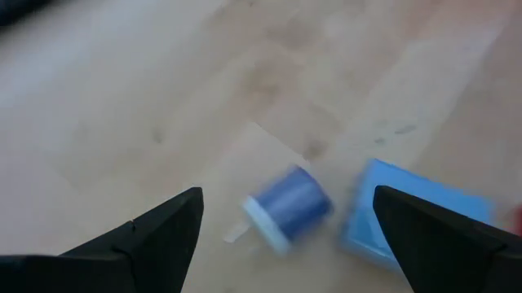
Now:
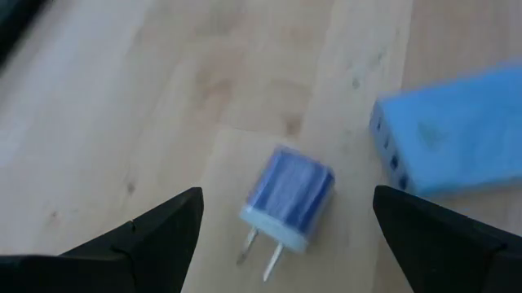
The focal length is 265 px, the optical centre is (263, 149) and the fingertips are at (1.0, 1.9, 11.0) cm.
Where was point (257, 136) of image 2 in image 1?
[280, 146]
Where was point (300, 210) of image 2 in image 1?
[292, 224]
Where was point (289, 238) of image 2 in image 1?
[277, 239]
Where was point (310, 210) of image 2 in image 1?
[300, 228]
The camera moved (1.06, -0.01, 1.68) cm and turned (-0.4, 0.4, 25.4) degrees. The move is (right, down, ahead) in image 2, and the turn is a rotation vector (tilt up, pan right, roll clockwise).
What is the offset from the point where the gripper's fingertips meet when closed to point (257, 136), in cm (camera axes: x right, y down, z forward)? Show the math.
Match in image 1: (280, 146)
Lens distortion: small
Corrected for the turn = (280, 146) rotated by (0.4, -0.4, -25.4) degrees = (275, 138)
Parallax in x = 275 - 257 = 18 px
Pixels from centre = 275 - 263 = 12 px
Depth = (focal length · move right - pixels from centre · move ahead) / parallax = (265 · 1.06 - 12 · 1.68) / 18 = (280.9 - 20.16) / 18 = 260.74 / 18 = 14.5 cm
Right of the camera = (x - centre x) · depth / focal length = (257 - 263) · 14.5 / 265 = -0.3 cm
Down from the camera = (y - centre y) · depth / focal length = (136 - 149) · 14.5 / 265 = -0.7 cm
From the fingertips = (right, down, depth) - fingertips = (-0.3, -0.7, 14.5) - (1.0, 1.9, 11.0) = (-1.3, -2.6, 3.5) cm
Is that point where the fingertips would close? no
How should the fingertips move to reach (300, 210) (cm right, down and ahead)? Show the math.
Match in image 1: (292, 224)
Lens distortion: small
Corrected for the turn = (292, 224) rotated by (0.4, -0.4, -25.4) degrees = (319, 203)
Parallax in x = 319 - 300 = 19 px
Pixels from centre = 319 - 263 = 56 px
Depth = (focal length · move right - pixels from centre · move ahead) / parallax = (265 · 1.06 - 56 · 1.68) / 19 = (280.9 - 94.08) / 19 = 186.82 / 19 = 9.8 cm
Right of the camera = (x - centre x) · depth / focal length = (300 - 263) · 9.8 / 265 = 1.4 cm
Down from the camera = (y - centre y) · depth / focal length = (210 - 149) · 9.8 / 265 = 2.3 cm
From the fingertips = (right, down, depth) - fingertips = (1.4, 2.3, 9.8) - (1.0, 1.9, 11.0) = (0.4, 0.4, -1.2) cm
Is that point where the fingertips would close? yes
